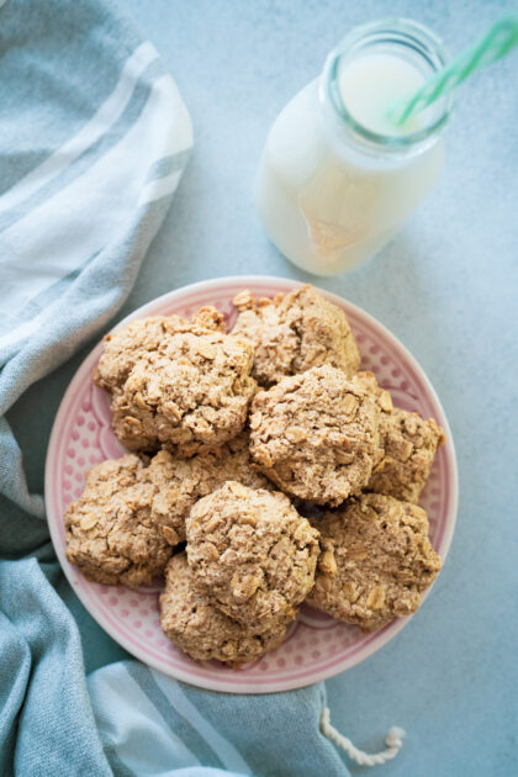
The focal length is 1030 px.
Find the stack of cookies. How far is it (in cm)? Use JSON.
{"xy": [257, 479], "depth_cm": 45.4}
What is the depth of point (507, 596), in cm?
52.9
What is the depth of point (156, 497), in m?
0.453
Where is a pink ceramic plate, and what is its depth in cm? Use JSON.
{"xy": [138, 609], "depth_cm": 47.7}
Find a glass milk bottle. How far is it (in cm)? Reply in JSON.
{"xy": [353, 151], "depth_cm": 41.2}
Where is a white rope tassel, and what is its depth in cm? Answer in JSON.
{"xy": [360, 754], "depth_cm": 50.8}
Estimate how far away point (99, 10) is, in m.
0.495
